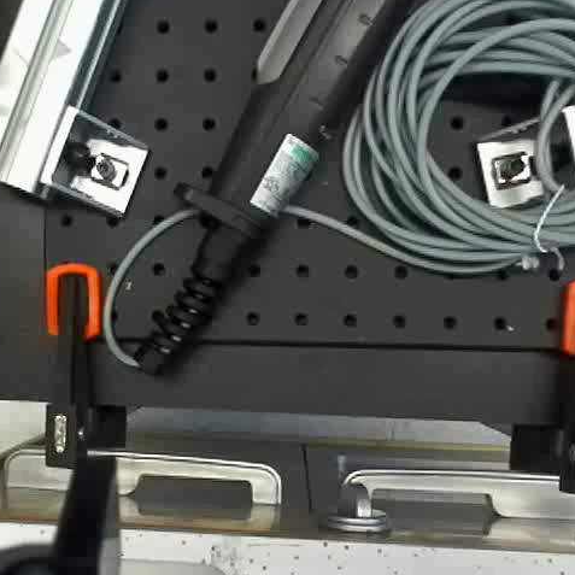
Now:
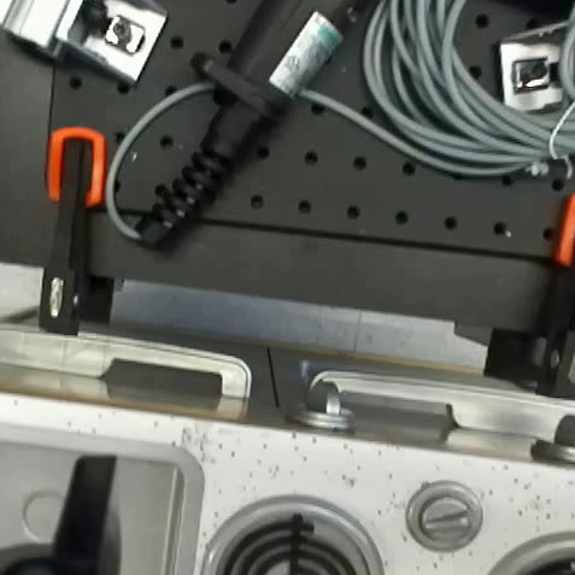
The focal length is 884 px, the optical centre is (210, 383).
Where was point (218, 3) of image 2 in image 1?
[197, 131]
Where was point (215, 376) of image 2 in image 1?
[244, 484]
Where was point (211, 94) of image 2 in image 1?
[197, 219]
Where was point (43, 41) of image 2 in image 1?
[29, 186]
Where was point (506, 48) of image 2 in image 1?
[483, 147]
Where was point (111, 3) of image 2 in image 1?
[93, 143]
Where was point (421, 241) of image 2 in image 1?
[422, 343]
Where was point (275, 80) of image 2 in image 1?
[256, 201]
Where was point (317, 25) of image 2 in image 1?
[292, 146]
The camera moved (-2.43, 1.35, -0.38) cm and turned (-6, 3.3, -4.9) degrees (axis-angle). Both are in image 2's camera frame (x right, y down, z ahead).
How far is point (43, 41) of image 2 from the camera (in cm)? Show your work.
Match in image 1: (29, 186)
Lens distortion: small
Without the rotation = (29, 186) rotated by (6, -3.3, 4.9) degrees = (-9, 65)
Shift in x = -9 - 43 = -52 px
Pixels from centre = -9 - 210 = -219 px
Depth = (focal length * move right - pixels from centre * move ahead) / shift = (884 * (-2.43) - (-219) * (-0.38)) / (-52) = (-2148.12 - 83.22) / (-52) = -2231.34 / (-52) = 42.9 cm
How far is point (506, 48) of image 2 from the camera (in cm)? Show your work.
Match in image 1: (483, 147)
Lens distortion: small
Without the rotation = (483, 147) rotated by (6, -3.3, 4.9) degrees = (459, 72)
Shift in x = 459 - 506 = -47 px
Pixels from centre = 459 - 210 = 249 px
Depth = (focal length * move right - pixels from centre * move ahead) / shift = (884 * (-2.43) - 249 * (-0.38)) / (-47) = (-2148.12 - (-94.62)) / (-47) = -2053.5 / (-47) = 43.7 cm
